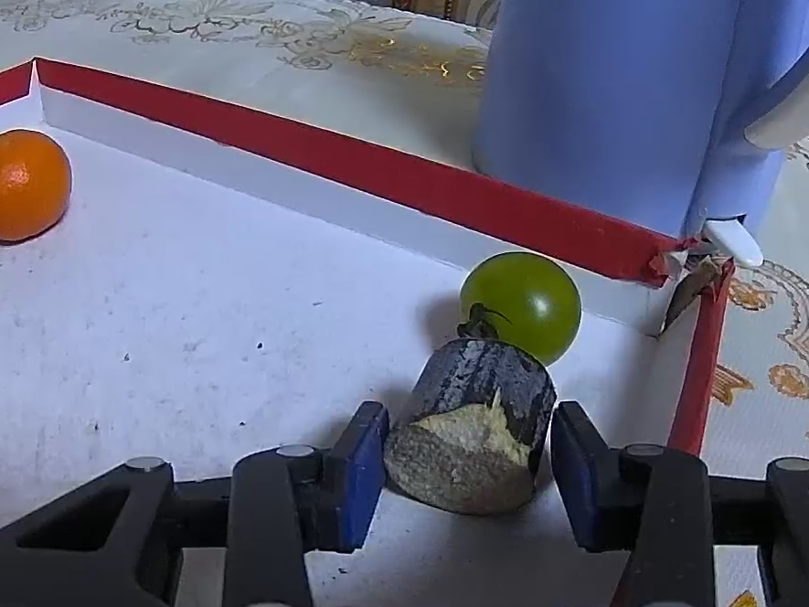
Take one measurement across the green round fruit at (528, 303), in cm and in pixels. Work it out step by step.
Actual size ≈ 3.4 cm
Opposite edges: (466, 279), (579, 323)
Apparent size = √((579 − 466)² + (323 − 279)²) = 121 px
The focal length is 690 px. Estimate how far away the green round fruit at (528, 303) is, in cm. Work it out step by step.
Distance from the camera = focal length × actual size ÷ apparent size = 690 × 3.4 ÷ 121 = 19.4 cm
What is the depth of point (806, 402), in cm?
20.9
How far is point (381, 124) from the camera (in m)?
0.344
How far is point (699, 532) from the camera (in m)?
0.071
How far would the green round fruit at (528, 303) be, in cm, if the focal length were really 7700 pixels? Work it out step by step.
Distance from the camera = focal length × actual size ÷ apparent size = 7700 × 3.4 ÷ 121 = 216.4 cm
